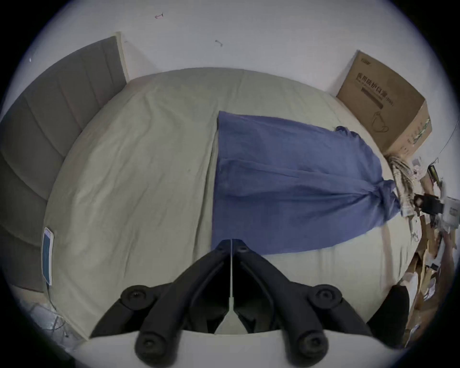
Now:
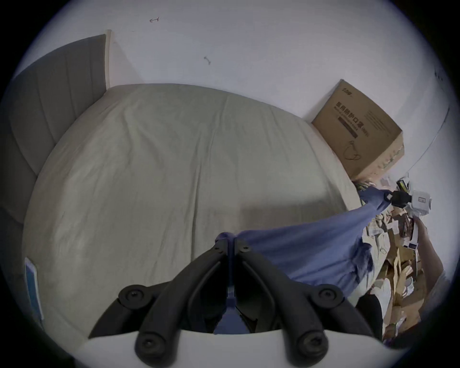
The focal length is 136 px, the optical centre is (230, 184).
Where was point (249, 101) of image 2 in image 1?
[267, 76]
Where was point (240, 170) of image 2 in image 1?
[259, 130]
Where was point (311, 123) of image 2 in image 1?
[336, 96]
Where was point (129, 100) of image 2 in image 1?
[148, 87]
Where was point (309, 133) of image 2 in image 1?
[334, 104]
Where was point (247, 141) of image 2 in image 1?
[265, 107]
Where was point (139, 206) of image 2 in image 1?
[155, 164]
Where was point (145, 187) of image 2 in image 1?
[162, 147]
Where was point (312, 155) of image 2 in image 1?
[338, 123]
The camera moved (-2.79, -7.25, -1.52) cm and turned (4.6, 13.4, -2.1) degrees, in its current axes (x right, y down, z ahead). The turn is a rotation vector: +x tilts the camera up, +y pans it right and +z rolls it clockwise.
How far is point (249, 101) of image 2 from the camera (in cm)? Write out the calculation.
Match in image 1: (267, 76)
Lens distortion: too large to triangulate
Depth by eye ~ 69.9 cm
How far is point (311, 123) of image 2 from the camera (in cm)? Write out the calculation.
Match in image 1: (336, 96)
Lens distortion: too large to triangulate
Depth by eye ~ 96.1 cm
